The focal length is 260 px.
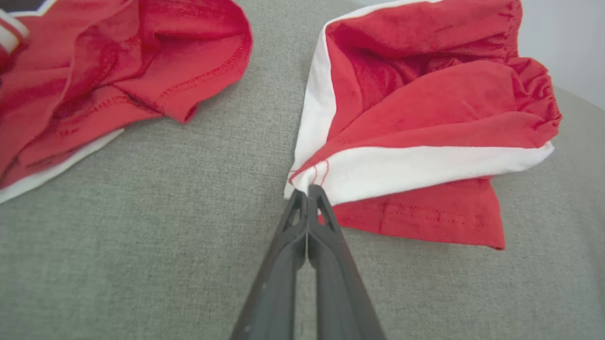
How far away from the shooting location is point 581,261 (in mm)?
199

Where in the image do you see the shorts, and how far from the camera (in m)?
[430, 116], 0.162 m

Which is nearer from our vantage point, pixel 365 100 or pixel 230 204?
pixel 230 204

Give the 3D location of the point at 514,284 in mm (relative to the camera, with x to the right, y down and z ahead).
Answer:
(142, 77, 167)

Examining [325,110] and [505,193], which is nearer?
[325,110]

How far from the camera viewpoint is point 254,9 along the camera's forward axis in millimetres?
209

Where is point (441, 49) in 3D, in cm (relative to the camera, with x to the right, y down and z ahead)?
(11.0, -9.5, 19.8)

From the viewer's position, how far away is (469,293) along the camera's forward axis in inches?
6.01

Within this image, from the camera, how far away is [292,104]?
0.554 feet

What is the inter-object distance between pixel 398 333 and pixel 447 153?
101mm

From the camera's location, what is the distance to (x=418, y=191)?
0.14 meters

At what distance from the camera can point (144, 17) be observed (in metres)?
0.13

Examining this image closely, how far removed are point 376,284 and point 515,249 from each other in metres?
0.12

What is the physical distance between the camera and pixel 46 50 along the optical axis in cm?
11.1

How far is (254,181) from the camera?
5.44 inches

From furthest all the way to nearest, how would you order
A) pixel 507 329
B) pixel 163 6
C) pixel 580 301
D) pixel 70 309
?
pixel 580 301 → pixel 507 329 → pixel 163 6 → pixel 70 309

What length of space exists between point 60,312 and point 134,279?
2.8cm

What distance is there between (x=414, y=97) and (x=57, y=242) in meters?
0.20
